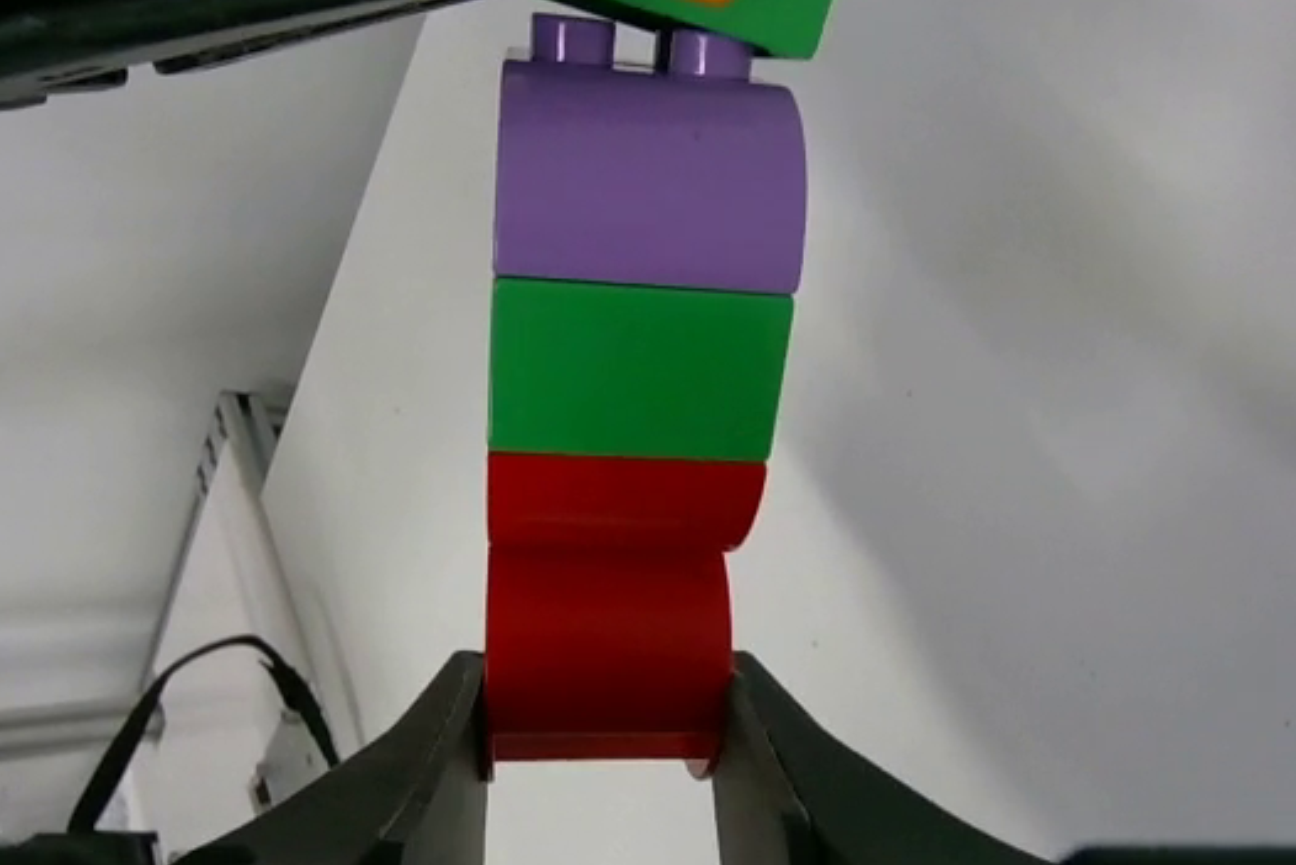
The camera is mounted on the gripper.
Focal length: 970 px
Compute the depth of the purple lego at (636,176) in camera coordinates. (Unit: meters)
0.104 m
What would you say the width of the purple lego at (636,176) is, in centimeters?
3.3 cm
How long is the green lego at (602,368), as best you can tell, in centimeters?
3.4 cm
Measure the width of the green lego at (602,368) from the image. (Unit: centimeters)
2.0 cm
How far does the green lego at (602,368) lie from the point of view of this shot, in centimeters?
11.2 cm
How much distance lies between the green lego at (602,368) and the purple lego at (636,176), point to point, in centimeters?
2.1 cm
